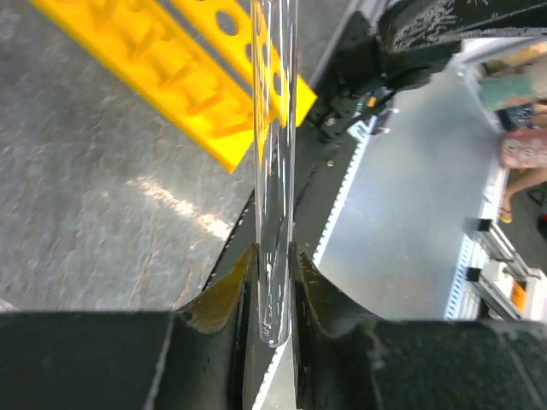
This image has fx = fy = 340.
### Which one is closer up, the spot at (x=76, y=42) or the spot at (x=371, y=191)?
The spot at (x=76, y=42).

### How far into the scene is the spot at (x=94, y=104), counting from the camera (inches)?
The camera is 11.1 in from the spot at (x=94, y=104).

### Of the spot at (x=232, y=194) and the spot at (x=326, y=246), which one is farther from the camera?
The spot at (x=326, y=246) is further away.

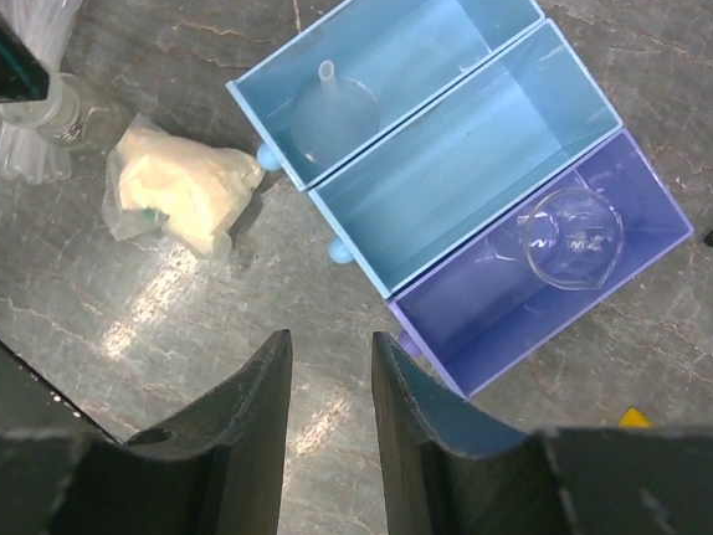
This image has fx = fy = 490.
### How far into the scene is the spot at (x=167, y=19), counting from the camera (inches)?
The camera is 13.4 in from the spot at (x=167, y=19).

